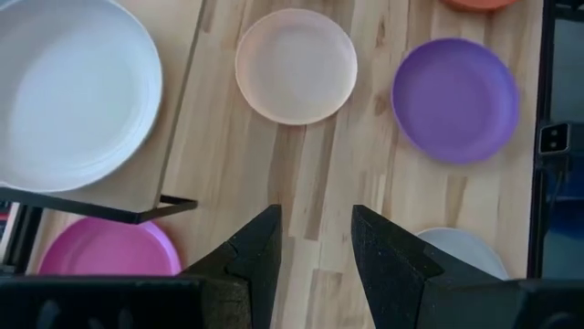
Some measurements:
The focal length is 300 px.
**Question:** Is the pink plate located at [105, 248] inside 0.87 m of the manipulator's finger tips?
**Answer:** yes

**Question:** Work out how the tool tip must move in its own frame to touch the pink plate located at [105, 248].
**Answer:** 0.283 m to the left, 0.198 m down, 0.260 m forward

